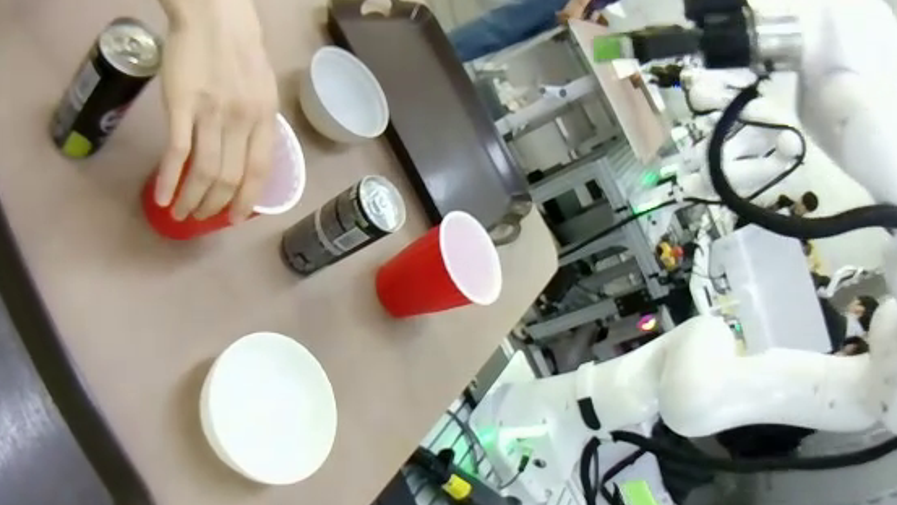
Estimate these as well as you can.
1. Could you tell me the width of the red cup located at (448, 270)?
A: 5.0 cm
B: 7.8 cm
B
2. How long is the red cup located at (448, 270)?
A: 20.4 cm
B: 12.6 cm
B
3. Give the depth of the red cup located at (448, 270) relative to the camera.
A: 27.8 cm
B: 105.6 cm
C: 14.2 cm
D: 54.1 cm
D
